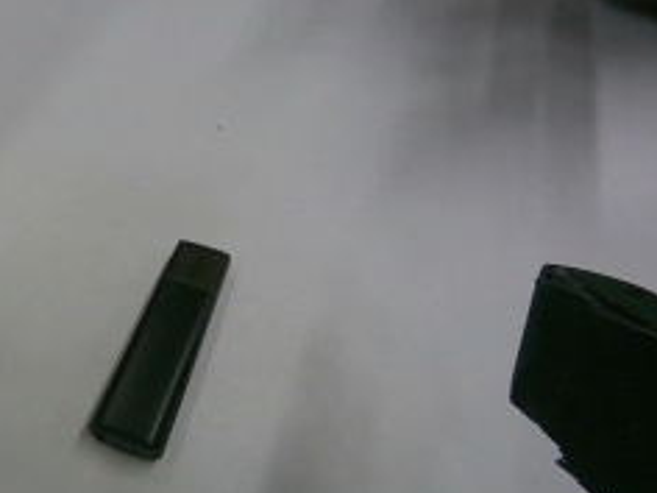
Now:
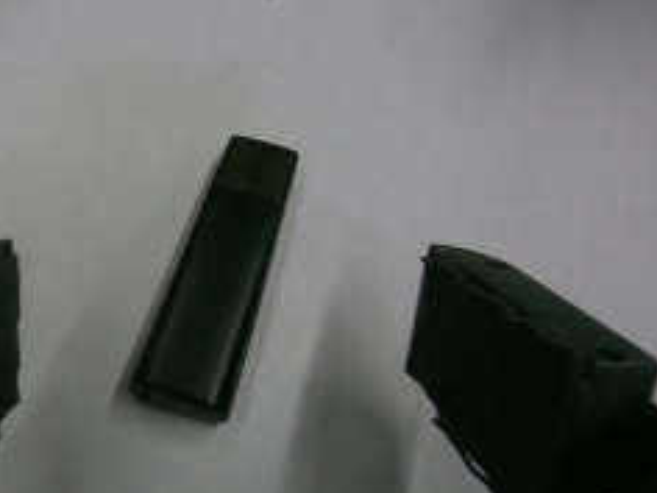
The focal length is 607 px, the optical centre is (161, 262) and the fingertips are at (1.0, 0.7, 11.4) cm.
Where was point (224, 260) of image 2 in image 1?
[167, 335]
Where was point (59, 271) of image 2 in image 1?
[44, 340]
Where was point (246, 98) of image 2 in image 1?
[195, 211]
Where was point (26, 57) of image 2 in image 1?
[25, 173]
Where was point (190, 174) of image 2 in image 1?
[149, 269]
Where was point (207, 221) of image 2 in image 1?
[156, 305]
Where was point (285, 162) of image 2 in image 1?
[219, 262]
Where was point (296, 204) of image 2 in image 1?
[228, 294]
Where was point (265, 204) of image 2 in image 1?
[202, 294]
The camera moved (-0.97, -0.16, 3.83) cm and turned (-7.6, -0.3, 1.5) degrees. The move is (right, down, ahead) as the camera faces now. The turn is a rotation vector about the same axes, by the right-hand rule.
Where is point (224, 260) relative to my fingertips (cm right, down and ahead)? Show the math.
Same point in image 1: (167, 335)
Lens distortion: small
Corrected for the turn = (167, 335) rotated by (7.6, 0.3, -1.5) degrees = (171, 254)
Disparity in x = 171 − 224 = -53 px
Pixels from centre = 171 − 161 = 10 px
Depth = (focal length × move right − pixels from centre × move ahead) ÷ disparity = (607 × (-0.97) − 10 × 3.83) ÷ (-53) = (-588.79 − 38.3) ÷ (-53) = -627.09 ÷ (-53) = 11.8 cm
Right of the camera = (x − centre x) × depth ÷ focal length = (224 − 161) × 11.8 ÷ 607 = 1.2 cm
Down from the camera = (y − centre y) × depth ÷ focal length = (260 − 262) × 11.8 ÷ 607 = 0.0 cm
Offset = (right, down, depth) − fingertips = (1.2, 0.0, 11.8) − (1.0, 0.7, 11.4) = (0.2, -0.7, 0.4) cm
Between the fingers? maybe
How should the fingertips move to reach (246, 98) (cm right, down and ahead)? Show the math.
Same point in image 1: (195, 211)
Lens distortion: small
Corrected for the turn = (195, 211) rotated by (7.6, 0.3, -1.5) degrees = (196, 128)
Disparity in x = 196 − 246 = -50 px
Pixels from centre = 196 − 161 = 35 px
Depth = (focal length × move right − pixels from centre × move ahead) ÷ disparity = (607 × (-0.97) − 35 × 3.83) ÷ (-50) = (-588.79 − 134.05) ÷ (-50) = -722.84 ÷ (-50) = 14.5 cm
Right of the camera = (x − centre x) × depth ÷ focal length = (246 − 161) × 14.5 ÷ 607 = 2.0 cm
Down from the camera = (y − centre y) × depth ÷ focal length = (98 − 262) × 14.5 ÷ 607 = -3.9 cm
Offset = (right, down, depth) − fingertips = (2.0, -3.9, 14.5) − (1.0, 0.7, 11.4) = (1.0, -4.6, 3.1) cm
Between the fingers? no
